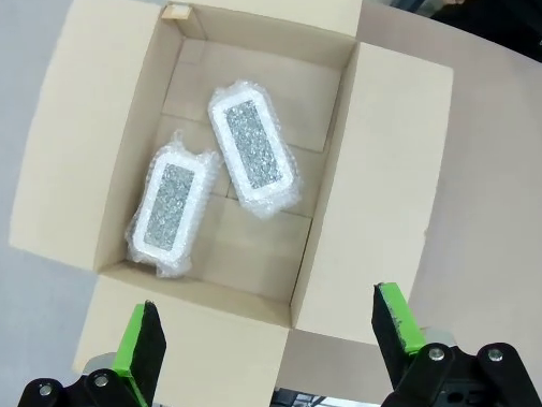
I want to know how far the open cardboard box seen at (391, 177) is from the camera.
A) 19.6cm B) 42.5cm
B)
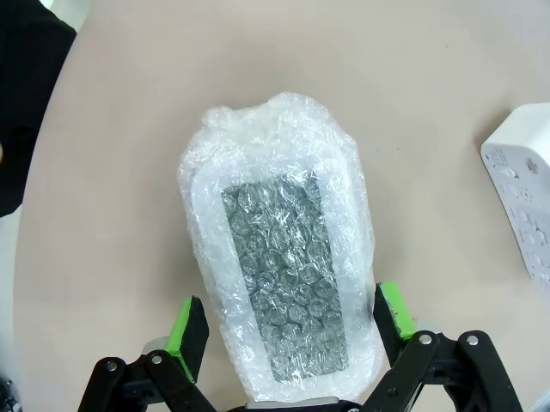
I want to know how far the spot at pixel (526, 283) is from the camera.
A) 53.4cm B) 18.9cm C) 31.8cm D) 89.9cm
B)
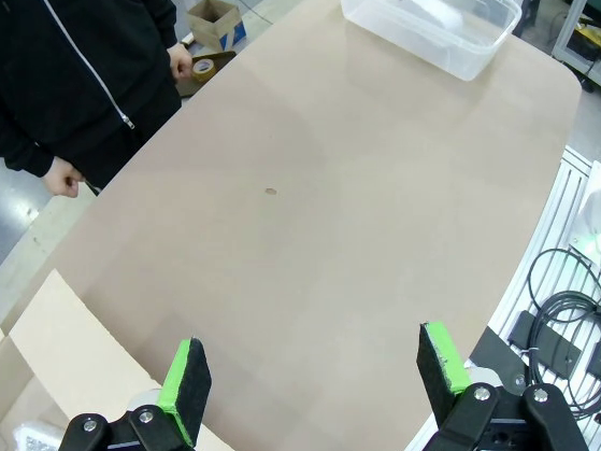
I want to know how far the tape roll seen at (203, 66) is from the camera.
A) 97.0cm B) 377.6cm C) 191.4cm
C)
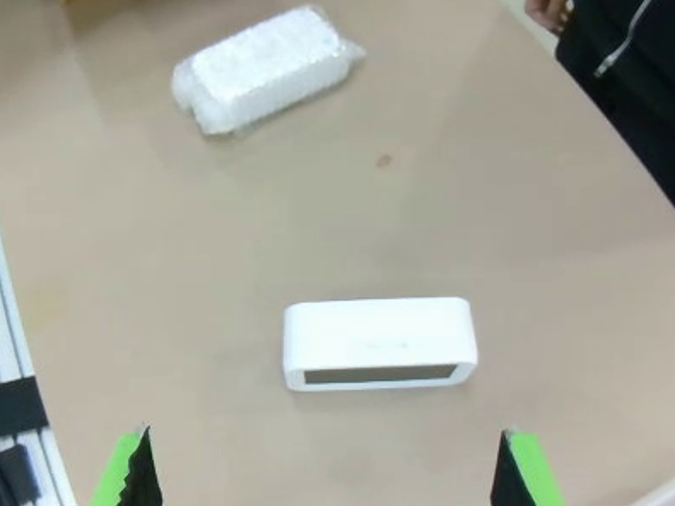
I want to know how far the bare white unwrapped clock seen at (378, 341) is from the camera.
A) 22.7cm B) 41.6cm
B)
